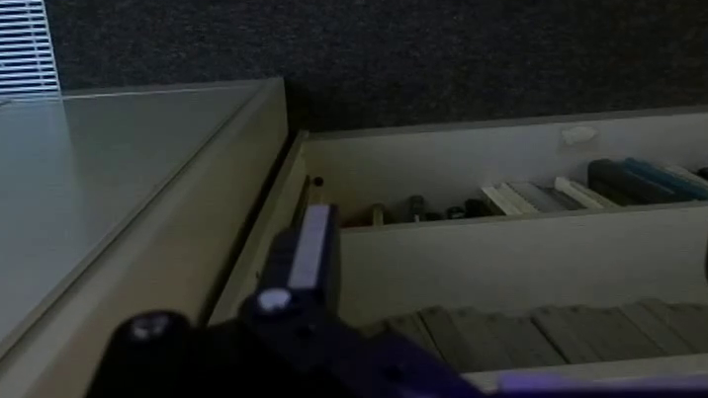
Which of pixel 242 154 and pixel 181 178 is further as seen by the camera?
pixel 242 154

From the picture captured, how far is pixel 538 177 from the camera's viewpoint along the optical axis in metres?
1.203

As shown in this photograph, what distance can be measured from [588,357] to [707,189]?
422 mm

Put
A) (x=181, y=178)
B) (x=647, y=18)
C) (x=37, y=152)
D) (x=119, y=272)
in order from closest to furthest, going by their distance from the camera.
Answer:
(x=119, y=272), (x=181, y=178), (x=37, y=152), (x=647, y=18)

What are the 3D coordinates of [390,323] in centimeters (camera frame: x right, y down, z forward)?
(4.6, 15.3, 84.9)

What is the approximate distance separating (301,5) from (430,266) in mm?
585

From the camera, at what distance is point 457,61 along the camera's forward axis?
1220 millimetres

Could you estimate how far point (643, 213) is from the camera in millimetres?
817

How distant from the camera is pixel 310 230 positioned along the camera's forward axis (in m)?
0.146

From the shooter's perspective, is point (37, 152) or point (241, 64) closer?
point (37, 152)

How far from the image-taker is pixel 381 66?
1.225 m

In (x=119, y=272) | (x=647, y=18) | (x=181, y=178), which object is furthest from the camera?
(x=647, y=18)

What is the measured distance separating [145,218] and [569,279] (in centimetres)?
52.8

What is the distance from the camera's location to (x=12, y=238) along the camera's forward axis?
1.754ft

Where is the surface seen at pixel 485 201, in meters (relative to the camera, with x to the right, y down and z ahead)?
(0.233, 0.005, 1.186)

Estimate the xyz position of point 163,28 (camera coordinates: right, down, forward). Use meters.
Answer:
(-0.337, -0.306, 1.209)

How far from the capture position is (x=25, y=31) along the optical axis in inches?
47.87

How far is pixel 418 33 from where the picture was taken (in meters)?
1.203

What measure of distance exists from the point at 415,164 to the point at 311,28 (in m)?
0.308

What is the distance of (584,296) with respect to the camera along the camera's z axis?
85.0cm

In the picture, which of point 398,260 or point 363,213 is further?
point 363,213

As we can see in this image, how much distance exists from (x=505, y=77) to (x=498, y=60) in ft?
0.113

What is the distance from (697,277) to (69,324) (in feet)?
2.422
